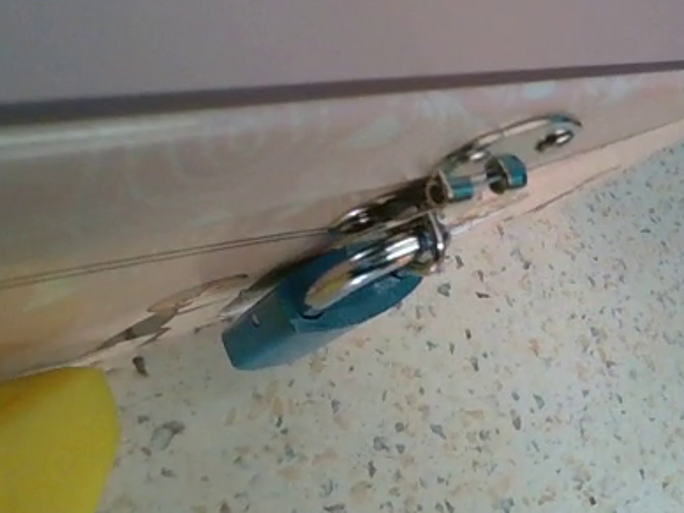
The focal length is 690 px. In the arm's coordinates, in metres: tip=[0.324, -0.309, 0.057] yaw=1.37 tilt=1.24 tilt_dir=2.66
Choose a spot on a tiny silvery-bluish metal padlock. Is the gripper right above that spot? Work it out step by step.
Tiny silvery-bluish metal padlock: pixel (385, 244)
Going straight down, the gripper lands at: (292, 471)
Error right in the picture ~ -0.019 m, after correcting for the viewing angle (in raw pixels, the point is right of the landing spot)
Error up in the picture ~ 0.013 m
Picture right, in the arm's axes = (cos(yaw), sin(yaw)) = (cos(1.37), sin(1.37)) = (0.199, 0.980)
Picture up, in the arm's axes = (-sin(yaw), cos(yaw)) = (-0.980, 0.199)
Move = error right * picture right + error up * picture up = -0.019 * (0.199, 0.980) + 0.013 * (-0.980, 0.199) = (-0.017, -0.016) m
New position = tip + move = (0.324, -0.309) + (-0.017, -0.016) = (0.307, -0.325) m
Distance to move = sqrt((-0.017)**2 + (-0.016)**2) = 0.023 m
Lined up (within 0.02 m)? 0.023 >= 0.02, so no
